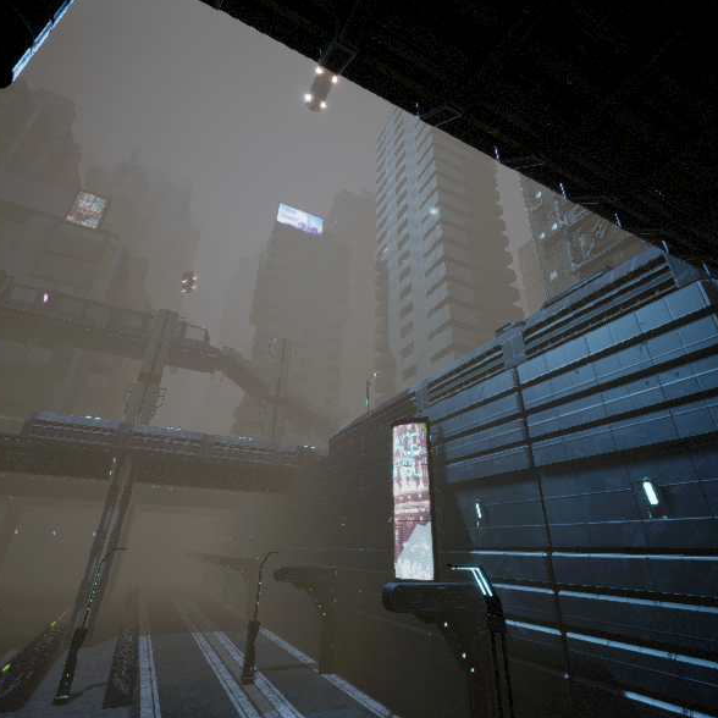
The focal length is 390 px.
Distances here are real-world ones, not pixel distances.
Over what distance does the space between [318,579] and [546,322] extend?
18624 millimetres

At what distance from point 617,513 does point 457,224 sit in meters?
45.8

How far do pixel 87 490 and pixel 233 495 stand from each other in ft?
51.8

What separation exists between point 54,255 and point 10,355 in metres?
17.8

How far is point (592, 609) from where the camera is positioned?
1022 cm

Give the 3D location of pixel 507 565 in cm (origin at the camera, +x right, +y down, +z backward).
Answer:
(477, 663, -1279)

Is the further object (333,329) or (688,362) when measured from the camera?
(333,329)

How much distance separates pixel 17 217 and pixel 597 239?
7629 cm

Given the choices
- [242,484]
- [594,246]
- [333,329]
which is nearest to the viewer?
[594,246]

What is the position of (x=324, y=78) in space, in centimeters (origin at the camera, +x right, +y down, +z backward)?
(-332, -2676, -3645)

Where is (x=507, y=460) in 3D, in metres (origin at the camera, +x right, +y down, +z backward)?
(5.13, 3.50, -13.66)

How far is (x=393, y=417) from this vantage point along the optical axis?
2193 centimetres

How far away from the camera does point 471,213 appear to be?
52966mm

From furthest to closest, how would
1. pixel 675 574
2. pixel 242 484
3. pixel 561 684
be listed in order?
1. pixel 242 484
2. pixel 561 684
3. pixel 675 574

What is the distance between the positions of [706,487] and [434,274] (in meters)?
41.1

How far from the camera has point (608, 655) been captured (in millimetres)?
9699

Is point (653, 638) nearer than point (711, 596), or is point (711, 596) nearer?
point (711, 596)

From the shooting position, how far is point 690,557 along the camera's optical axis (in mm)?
8677

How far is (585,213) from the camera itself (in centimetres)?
2700

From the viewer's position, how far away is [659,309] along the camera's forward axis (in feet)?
33.4

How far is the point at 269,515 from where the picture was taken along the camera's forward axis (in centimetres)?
3841

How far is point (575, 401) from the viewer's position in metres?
11.8
